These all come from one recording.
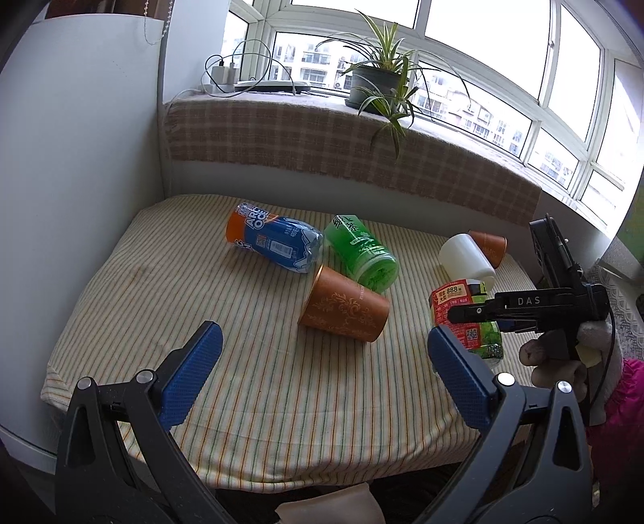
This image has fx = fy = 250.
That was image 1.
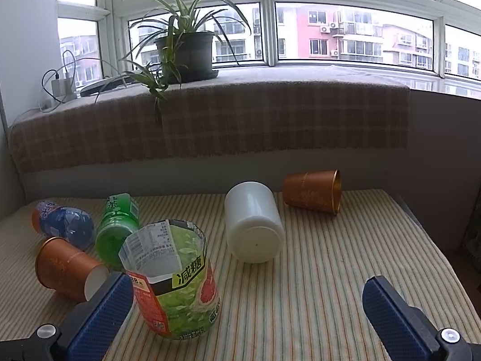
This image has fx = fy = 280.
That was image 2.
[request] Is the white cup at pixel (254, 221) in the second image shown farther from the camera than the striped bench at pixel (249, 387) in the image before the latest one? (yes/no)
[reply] yes
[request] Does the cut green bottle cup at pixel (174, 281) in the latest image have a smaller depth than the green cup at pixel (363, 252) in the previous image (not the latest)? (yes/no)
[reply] yes
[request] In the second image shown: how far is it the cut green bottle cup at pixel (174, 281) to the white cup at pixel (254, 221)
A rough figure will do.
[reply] ~0.13 metres
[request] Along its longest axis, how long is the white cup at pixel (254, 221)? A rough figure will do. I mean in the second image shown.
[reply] ~0.11 metres
